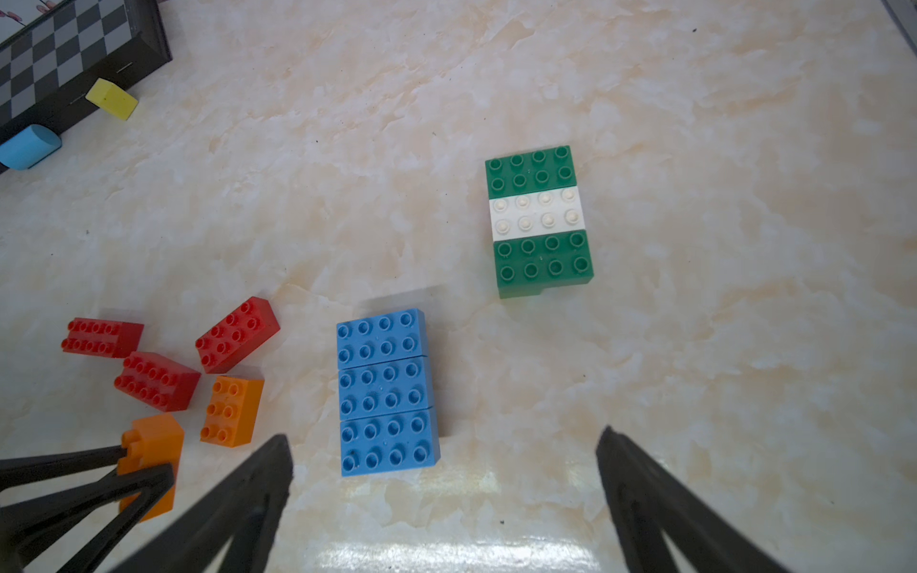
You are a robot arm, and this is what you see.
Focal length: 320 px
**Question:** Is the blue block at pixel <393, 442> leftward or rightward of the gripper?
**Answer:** left

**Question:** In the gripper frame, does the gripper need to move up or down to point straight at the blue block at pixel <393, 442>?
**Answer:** down

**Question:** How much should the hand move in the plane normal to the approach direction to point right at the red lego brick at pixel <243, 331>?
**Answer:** left 18.1 cm, then down 7.6 cm

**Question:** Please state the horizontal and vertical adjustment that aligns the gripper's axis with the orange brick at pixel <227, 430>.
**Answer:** left 17.7 cm, then down 12.7 cm

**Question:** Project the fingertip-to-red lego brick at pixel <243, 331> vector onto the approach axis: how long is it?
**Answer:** 16.7 cm

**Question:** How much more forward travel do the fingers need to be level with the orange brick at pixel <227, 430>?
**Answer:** 11.3 cm

